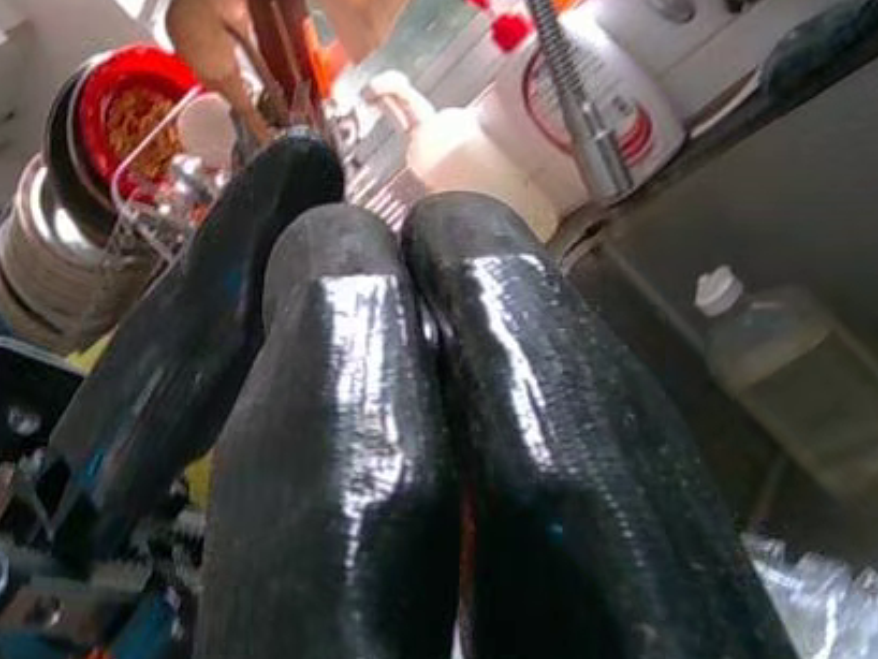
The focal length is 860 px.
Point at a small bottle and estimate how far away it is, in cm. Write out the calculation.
Pixel: (786, 361)
Edges: (757, 422), (847, 333)
Span in pixels = sqrt((847 - 757)^2 + (422 - 333)^2) = 127 px
True span ≈ 8.2 cm
Distance from the camera = focal length * true span / span in pixels = 860 * 8.2 / 127 = 55.5 cm
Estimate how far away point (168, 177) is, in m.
0.736
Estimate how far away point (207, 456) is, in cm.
16.3
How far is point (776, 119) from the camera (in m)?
0.507
